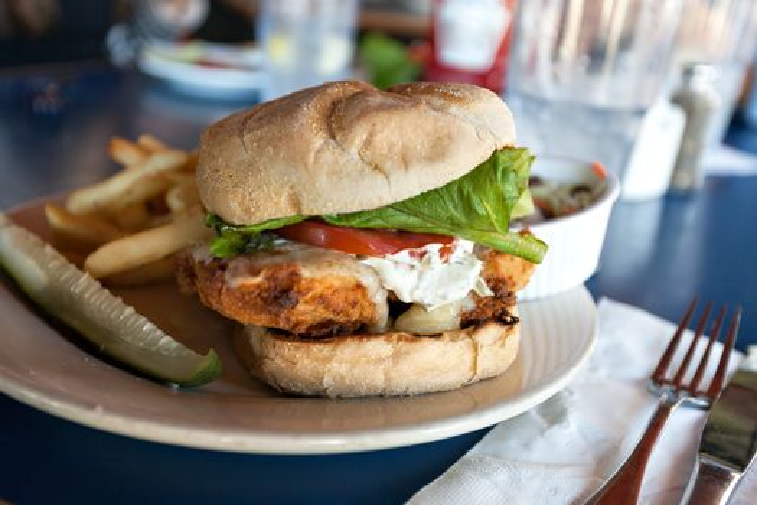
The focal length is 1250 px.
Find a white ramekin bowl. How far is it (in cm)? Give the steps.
Location: (571, 230)
Edges: (555, 293), (586, 162)
Span in pixels = sqrt((586 - 555)^2 + (293 - 162)^2) = 135 px
Real span ≈ 6.3 cm
Distance = focal length * real span / span in pixels = 1250 * 6.3 / 135 = 58.3 cm
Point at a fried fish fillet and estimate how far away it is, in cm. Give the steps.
Location: (322, 287)
Edges: (183, 287), (524, 284)
Span in pixels = sqrt((524 - 183)^2 + (287 - 284)^2) = 341 px
Real span ≈ 12.7 cm
Distance = focal length * real span / span in pixels = 1250 * 12.7 / 341 = 46.6 cm
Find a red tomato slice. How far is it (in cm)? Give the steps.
Location: (359, 238)
Edges: (274, 231), (449, 244)
Span in pixels = sqrt((449 - 274)^2 + (244 - 231)^2) = 175 px
Real span ≈ 6.7 cm
Distance = focal length * real span / span in pixels = 1250 * 6.7 / 175 = 47.9 cm
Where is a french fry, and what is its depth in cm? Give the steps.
Location: (147, 246)
Edges: (85, 269), (204, 224)
Span in pixels = sqrt((204 - 85)^2 + (269 - 224)^2) = 127 px
Real span ≈ 5.4 cm
Distance = focal length * real span / span in pixels = 1250 * 5.4 / 127 = 53.1 cm
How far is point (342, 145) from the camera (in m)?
0.46
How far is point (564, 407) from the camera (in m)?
0.50
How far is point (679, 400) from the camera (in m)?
0.51
